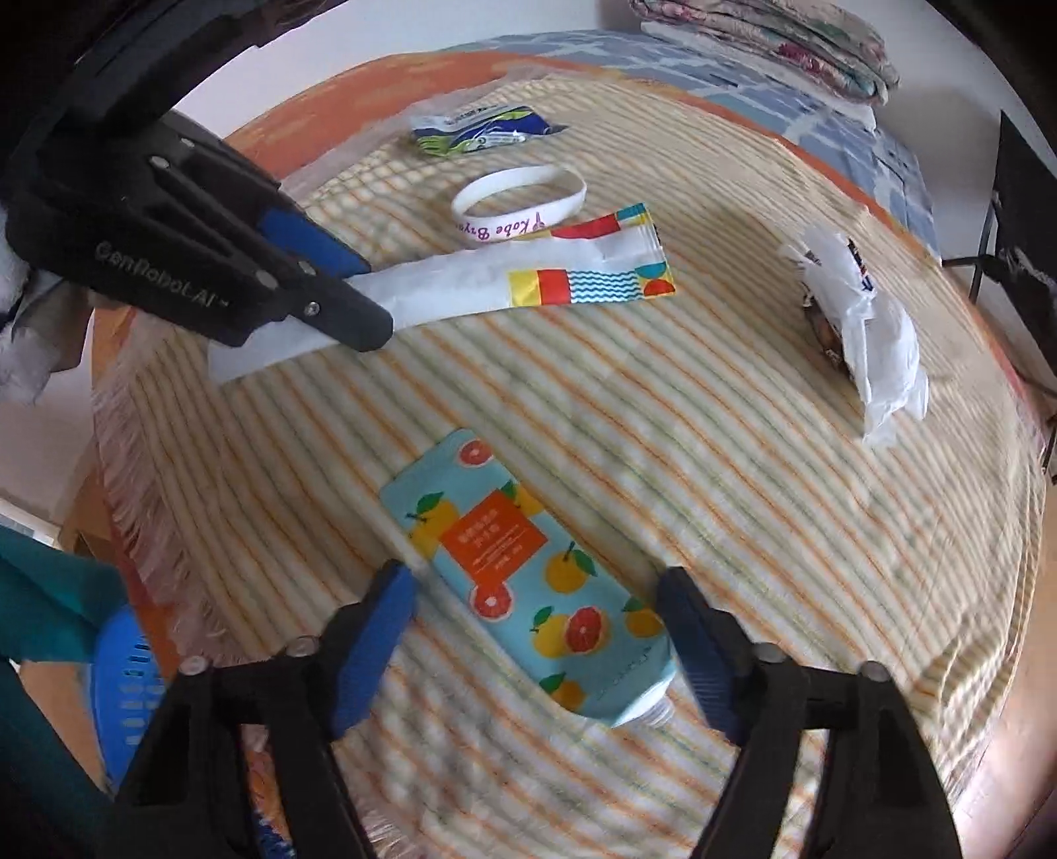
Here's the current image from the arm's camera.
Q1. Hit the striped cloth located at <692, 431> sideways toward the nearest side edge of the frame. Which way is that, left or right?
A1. right

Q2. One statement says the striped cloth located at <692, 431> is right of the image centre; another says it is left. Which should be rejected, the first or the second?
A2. the second

